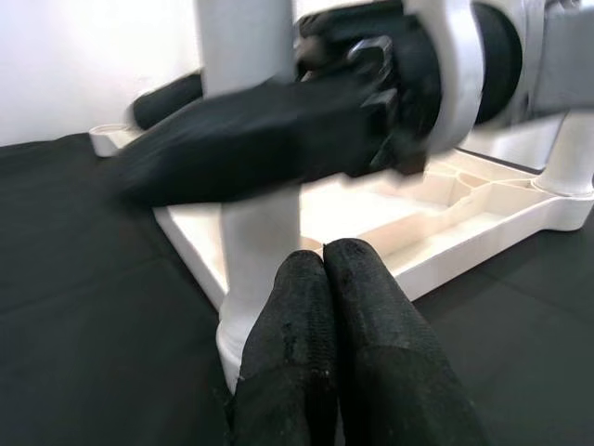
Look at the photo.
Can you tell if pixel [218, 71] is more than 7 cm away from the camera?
yes
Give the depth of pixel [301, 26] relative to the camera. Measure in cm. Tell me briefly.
The camera is separated from pixel [301, 26] by 12.6 cm.
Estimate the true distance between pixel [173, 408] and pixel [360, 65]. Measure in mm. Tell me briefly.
The segment joining pixel [173, 408] and pixel [360, 65] has a length of 185 mm.
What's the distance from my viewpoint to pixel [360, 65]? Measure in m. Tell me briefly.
Pixel [360, 65] is at a depth of 0.111 m.
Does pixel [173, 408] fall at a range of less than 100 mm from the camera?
no
